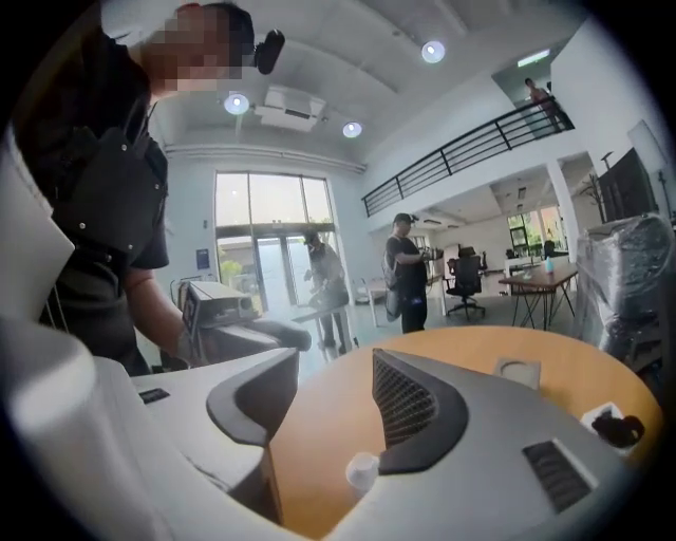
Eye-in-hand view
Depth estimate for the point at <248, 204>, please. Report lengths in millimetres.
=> 5042 mm, roughly.
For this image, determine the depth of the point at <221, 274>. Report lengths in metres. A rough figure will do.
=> It's 4.43 m away.
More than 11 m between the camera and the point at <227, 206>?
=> No
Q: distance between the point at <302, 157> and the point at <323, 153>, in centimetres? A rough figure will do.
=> Looks like 102 cm.
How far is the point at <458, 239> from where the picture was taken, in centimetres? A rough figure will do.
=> Maybe 785 cm.
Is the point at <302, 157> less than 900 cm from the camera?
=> Yes
